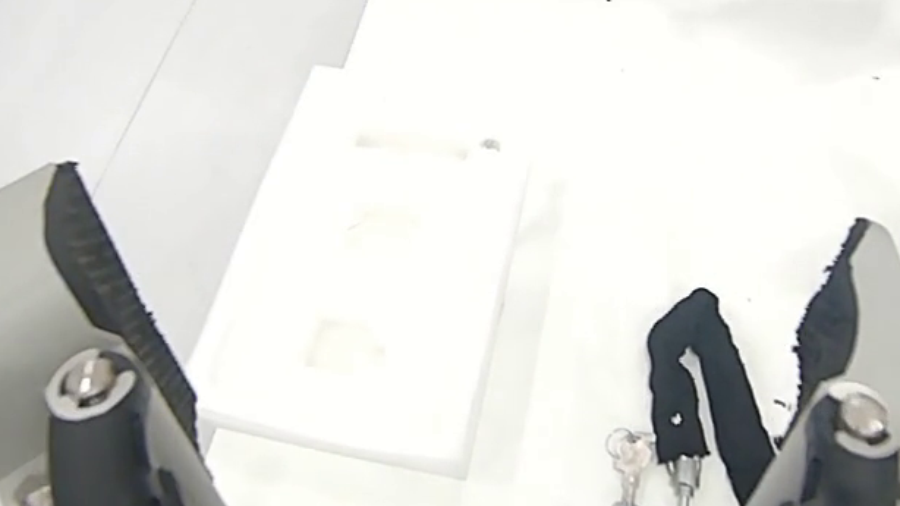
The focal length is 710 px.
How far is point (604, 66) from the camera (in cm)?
64.2
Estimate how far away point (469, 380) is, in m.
0.459
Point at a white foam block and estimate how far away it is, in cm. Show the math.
Location: (353, 316)
Opposite edges: (240, 240), (501, 296)
Apparent size = √((501 − 240)² + (296 − 240)²) = 267 px
True size ≈ 19.9 cm
Distance = focal length × true size / apparent size = 710 × 19.9 / 267 = 52.9 cm
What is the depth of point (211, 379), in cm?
46.6
